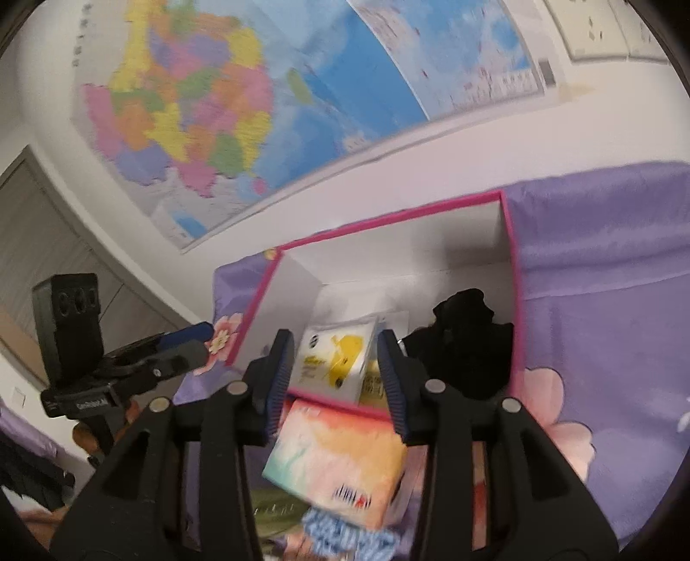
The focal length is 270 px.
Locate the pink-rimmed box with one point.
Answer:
(513,276)

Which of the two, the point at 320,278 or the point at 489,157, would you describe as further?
the point at 320,278

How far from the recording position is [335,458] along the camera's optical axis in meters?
0.171

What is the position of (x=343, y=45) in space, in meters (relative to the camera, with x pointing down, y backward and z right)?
(-0.225, -0.190, 0.007)

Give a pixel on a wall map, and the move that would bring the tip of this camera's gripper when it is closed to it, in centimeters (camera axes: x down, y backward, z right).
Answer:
[216, 108], offset (-26.8, -16.5, -17.0)

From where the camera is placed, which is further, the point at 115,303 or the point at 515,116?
the point at 115,303

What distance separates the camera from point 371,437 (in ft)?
0.561

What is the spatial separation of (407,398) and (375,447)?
12.9cm

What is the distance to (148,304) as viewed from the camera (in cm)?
119.6

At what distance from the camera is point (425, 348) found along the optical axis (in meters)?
0.216

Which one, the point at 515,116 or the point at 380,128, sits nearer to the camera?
the point at 515,116

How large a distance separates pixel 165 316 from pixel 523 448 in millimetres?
1599

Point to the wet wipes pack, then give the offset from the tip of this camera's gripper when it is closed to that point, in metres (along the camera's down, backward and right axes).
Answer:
[334, 360], offset (0.051, -0.126, -0.002)

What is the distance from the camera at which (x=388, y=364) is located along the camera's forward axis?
9.3 centimetres

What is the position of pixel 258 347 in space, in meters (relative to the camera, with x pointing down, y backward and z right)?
(0.090, -0.304, -0.094)

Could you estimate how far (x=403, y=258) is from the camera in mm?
292

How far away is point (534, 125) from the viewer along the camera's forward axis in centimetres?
18.1

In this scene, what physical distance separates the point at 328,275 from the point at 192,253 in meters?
0.540

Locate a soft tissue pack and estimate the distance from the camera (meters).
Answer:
(337, 466), 0.165 meters

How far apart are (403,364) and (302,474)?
16.7 cm

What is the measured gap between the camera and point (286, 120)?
0.934 ft
